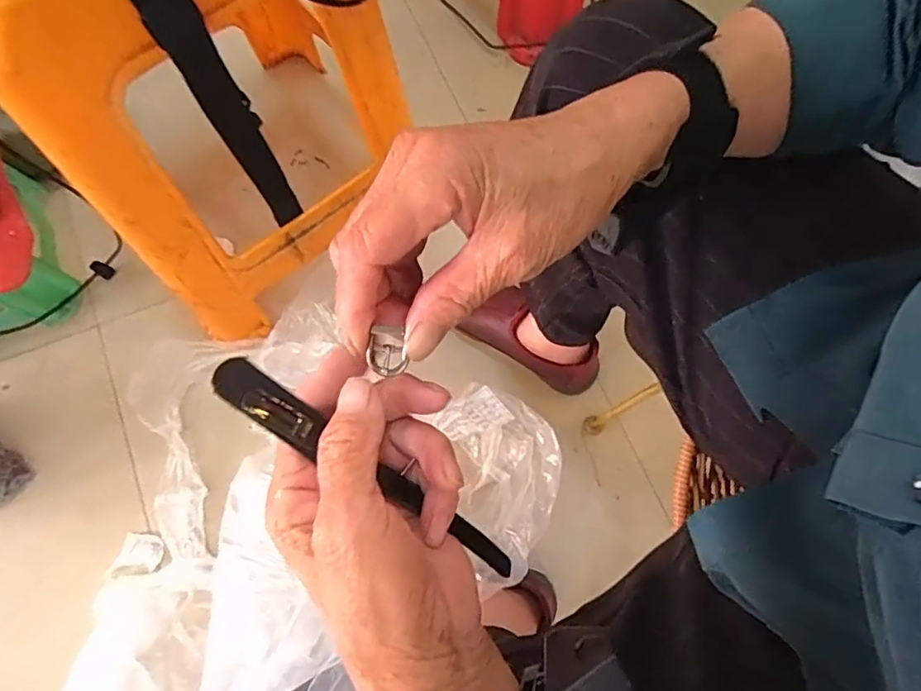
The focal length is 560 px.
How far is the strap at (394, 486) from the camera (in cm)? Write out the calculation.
Endpoints: (216, 366), (508, 578)
True size: about 14.8 cm
Size in the image = sqrt((508 - 216)^2 + (578 - 366)^2) = 361 px
Distance from the camera = focal length * true size / size in the image = 560 * 14.8 / 361 = 23.0 cm
